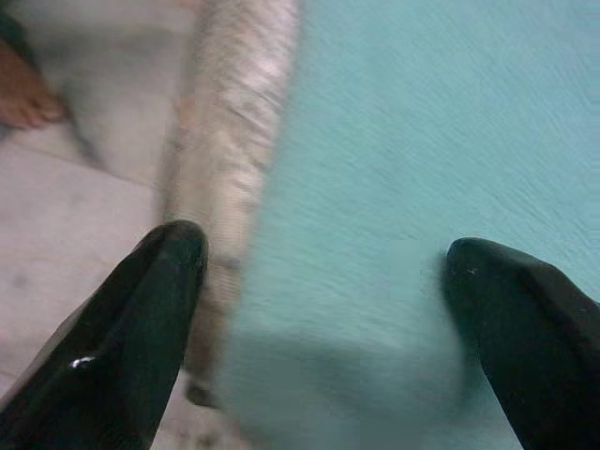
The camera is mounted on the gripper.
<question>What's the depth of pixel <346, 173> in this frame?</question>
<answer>0.109 m</answer>
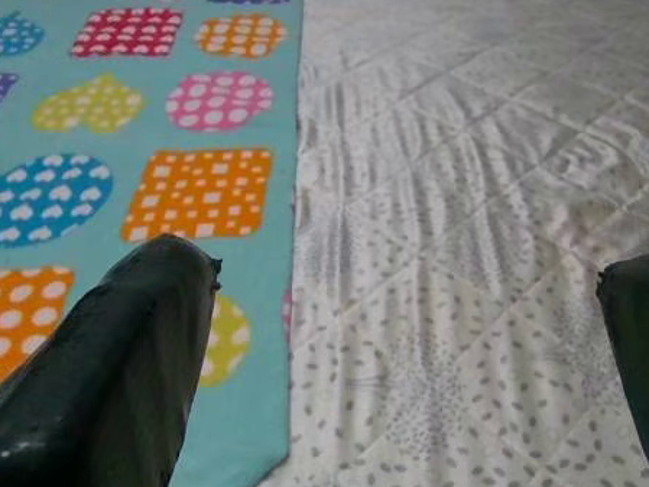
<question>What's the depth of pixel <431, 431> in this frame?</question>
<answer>0.408 m</answer>
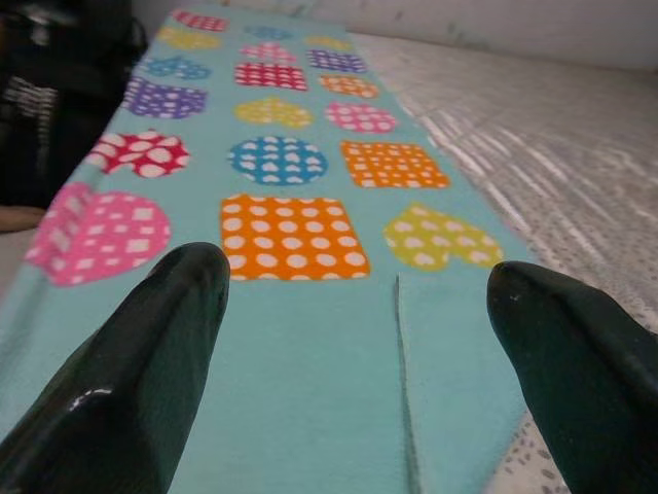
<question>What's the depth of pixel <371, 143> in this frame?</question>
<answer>0.619 m</answer>
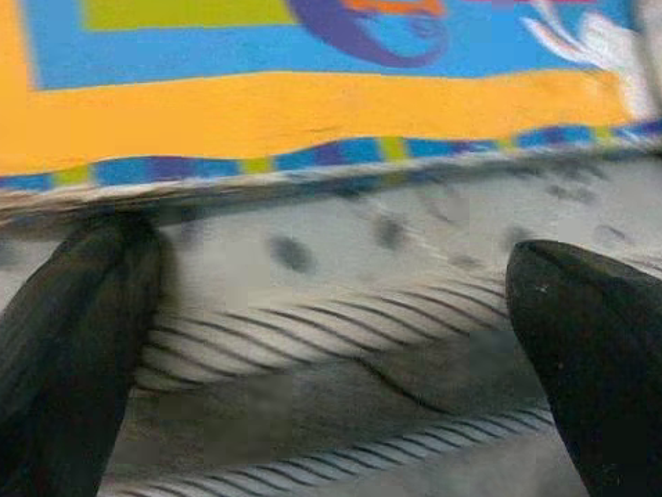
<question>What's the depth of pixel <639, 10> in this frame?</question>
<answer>0.139 m</answer>
